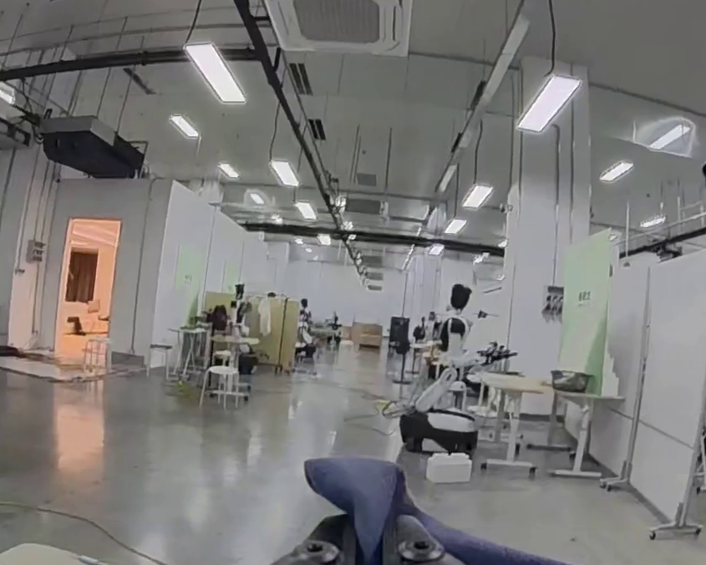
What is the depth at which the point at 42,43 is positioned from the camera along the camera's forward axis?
227.91 inches

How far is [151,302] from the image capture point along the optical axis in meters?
6.544

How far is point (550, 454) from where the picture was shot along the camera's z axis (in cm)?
414.5

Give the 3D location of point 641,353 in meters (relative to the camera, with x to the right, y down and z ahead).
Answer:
(2.239, 0.529, 3.211)

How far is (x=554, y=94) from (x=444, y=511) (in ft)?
12.150

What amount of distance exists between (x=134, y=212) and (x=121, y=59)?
8.940ft

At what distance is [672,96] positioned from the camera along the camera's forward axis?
18.349 ft

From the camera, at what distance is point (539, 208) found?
597.8 centimetres

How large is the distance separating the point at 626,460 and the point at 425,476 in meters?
1.618

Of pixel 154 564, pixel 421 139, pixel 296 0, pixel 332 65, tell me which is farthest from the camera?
pixel 421 139

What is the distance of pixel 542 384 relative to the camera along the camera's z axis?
12.489 feet

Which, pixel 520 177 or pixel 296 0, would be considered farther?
pixel 520 177

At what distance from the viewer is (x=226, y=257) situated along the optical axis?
745.4 cm

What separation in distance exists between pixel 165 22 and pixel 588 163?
616.6cm

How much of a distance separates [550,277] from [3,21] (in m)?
8.930

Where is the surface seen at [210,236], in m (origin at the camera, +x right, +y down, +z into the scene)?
(-2.319, -0.773, 7.524)

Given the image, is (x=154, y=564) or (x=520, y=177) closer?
(x=154, y=564)

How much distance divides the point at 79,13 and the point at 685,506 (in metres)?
8.549

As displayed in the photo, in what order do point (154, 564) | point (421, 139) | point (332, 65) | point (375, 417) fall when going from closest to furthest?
point (154, 564) → point (375, 417) → point (332, 65) → point (421, 139)

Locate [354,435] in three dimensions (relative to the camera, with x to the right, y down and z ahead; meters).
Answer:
(0.011, 1.499, 4.498)

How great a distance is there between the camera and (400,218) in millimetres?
7993

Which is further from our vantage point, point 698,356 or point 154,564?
point 698,356

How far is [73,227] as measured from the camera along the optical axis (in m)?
6.732
